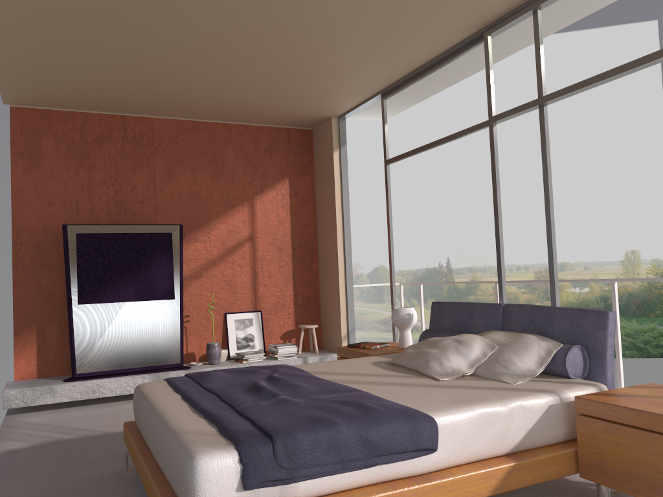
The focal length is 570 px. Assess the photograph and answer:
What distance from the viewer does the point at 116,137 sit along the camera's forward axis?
256 inches

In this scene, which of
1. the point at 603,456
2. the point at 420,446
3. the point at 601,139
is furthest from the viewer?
the point at 601,139

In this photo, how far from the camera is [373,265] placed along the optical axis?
2399cm

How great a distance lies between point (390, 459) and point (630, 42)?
24.1 m

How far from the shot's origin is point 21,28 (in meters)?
4.30

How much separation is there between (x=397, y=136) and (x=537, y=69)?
20051 millimetres

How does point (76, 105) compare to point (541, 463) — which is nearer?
point (541, 463)

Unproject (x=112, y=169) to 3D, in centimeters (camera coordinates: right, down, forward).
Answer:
(-246, -88, 645)

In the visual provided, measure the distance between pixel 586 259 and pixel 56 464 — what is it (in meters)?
21.5

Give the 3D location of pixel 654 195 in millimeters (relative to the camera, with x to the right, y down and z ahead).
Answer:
(12081, -1975, 21492)

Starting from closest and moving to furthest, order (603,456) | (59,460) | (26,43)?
(603,456)
(59,460)
(26,43)

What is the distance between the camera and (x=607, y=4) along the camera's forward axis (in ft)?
14.2

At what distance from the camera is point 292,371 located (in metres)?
3.70

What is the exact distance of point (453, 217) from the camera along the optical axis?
23260 mm

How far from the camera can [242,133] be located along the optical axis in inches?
281

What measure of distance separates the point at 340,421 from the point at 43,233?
4.95m

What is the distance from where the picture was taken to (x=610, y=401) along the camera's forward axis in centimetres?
264

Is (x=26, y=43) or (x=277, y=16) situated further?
(x=26, y=43)

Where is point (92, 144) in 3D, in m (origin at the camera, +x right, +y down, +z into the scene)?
(-2.66, -1.15, 6.38)

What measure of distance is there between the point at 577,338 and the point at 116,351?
4491mm

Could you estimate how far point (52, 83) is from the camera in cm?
547

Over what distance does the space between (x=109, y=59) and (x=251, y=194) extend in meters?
2.54

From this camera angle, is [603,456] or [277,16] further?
[277,16]
